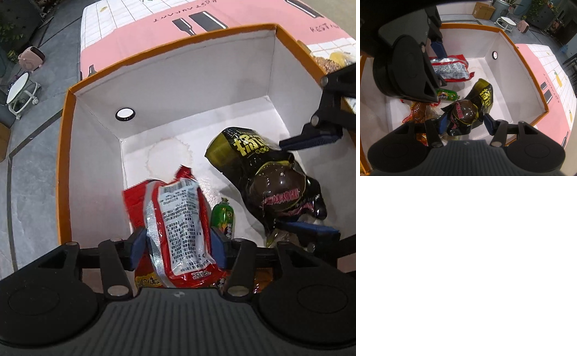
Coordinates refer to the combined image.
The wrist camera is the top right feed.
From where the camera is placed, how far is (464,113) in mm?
130

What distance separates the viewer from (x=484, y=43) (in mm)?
238

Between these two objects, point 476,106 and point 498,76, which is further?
point 498,76

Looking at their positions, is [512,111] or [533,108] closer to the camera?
[533,108]

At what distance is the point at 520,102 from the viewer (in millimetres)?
202

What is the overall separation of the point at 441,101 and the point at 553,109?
440 millimetres

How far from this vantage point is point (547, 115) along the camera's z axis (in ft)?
0.946

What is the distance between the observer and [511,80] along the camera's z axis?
21.6cm

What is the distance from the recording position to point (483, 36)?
8.32 inches

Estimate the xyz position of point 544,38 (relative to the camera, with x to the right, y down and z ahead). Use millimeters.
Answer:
(2375, -1620, 2098)

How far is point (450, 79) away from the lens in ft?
0.587

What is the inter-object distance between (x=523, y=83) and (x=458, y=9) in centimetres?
148.2

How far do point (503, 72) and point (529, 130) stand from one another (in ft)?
0.627

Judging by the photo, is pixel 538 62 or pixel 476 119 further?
pixel 538 62

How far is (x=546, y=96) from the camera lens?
0.326m

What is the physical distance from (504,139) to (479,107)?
0.257ft

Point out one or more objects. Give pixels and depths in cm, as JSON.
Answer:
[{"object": "black snack pouch", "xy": [468, 113], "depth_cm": 13.0}]

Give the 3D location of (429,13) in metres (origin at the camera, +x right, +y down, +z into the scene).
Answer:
(-0.042, -0.088, 0.083)
